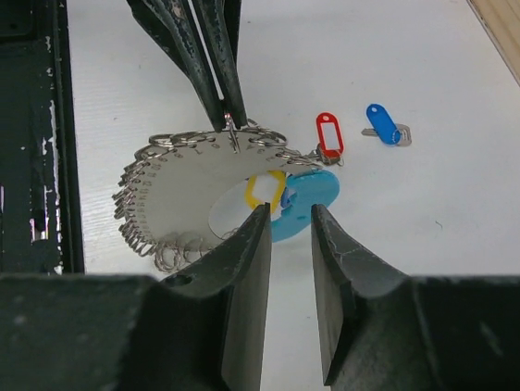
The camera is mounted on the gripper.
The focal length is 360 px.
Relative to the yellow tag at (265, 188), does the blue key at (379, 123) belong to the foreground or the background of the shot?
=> The background.
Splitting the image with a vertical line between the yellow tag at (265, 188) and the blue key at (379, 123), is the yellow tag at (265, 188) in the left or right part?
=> Left.
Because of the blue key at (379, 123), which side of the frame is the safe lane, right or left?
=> Left.
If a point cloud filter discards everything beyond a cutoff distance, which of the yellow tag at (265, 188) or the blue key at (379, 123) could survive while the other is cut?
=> The yellow tag.
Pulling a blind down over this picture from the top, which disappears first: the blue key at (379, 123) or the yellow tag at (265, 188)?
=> The blue key.
